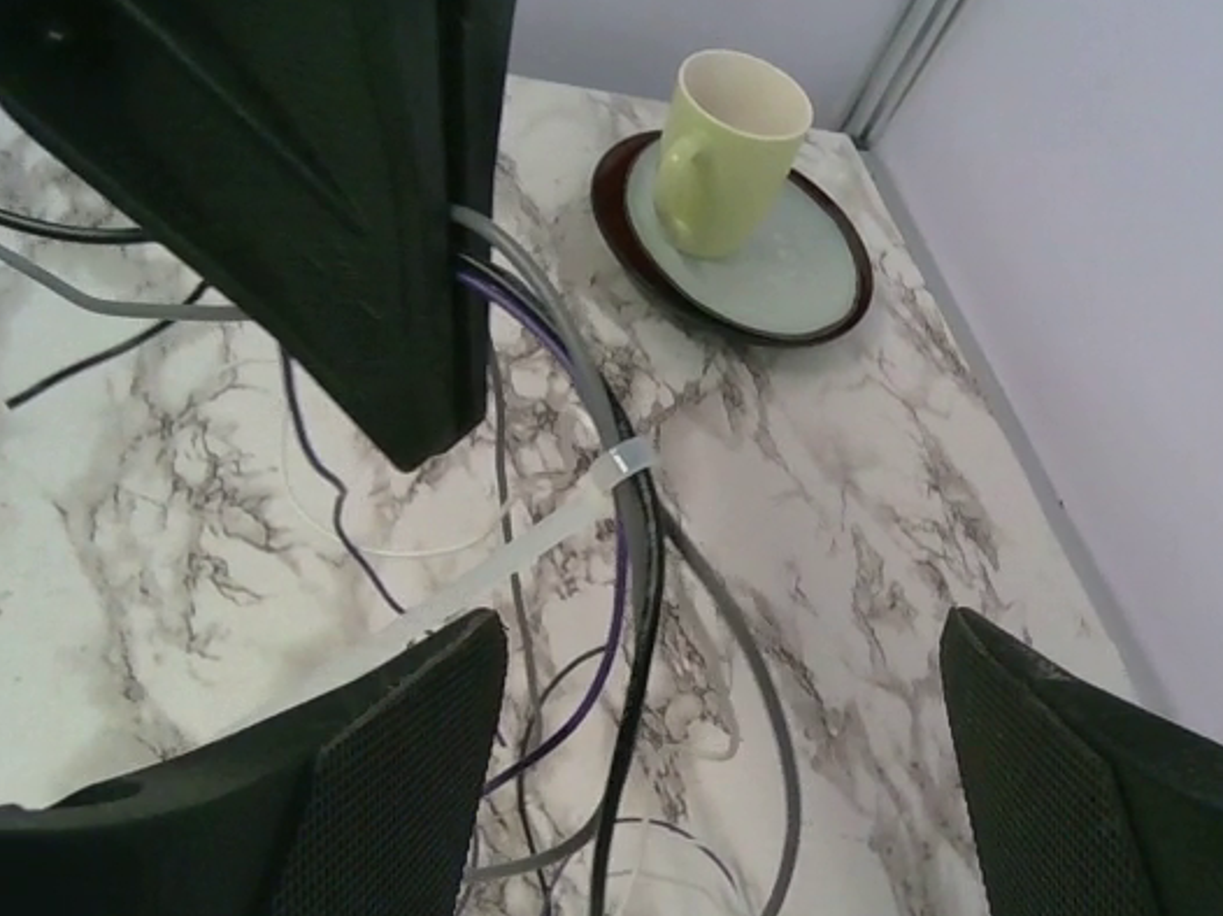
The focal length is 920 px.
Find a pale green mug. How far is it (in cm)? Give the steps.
Location: (701, 168)
Endpoints: (677, 246), (763, 60)
Span in pixels = sqrt((763 - 677)^2 + (246 - 60)^2) = 205 px
Physical span ≈ 12.2 cm
Depth = focal length * physical span / span in pixels = 920 * 12.2 / 205 = 54.8 cm
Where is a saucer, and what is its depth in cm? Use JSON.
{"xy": [798, 284], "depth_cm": 62.1}
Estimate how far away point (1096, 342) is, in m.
0.64
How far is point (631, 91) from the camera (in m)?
0.75
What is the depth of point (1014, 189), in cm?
70.2
